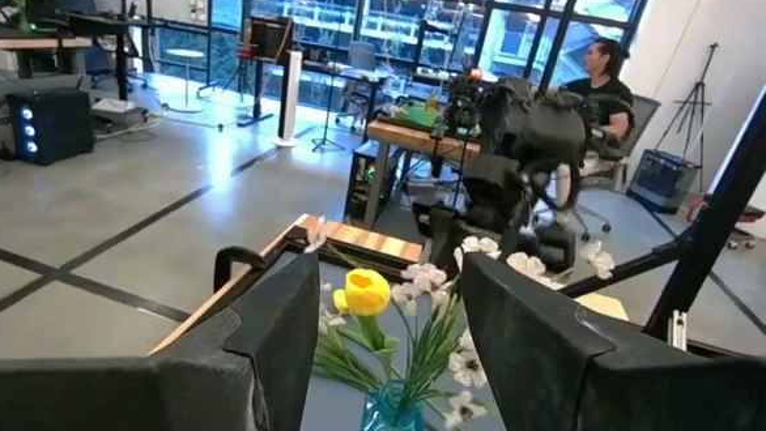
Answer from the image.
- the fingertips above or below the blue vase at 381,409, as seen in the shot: above
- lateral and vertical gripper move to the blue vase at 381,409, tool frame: 2.0 cm right and 31.2 cm down
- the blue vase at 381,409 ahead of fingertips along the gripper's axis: 25.4 cm
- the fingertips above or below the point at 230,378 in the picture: above
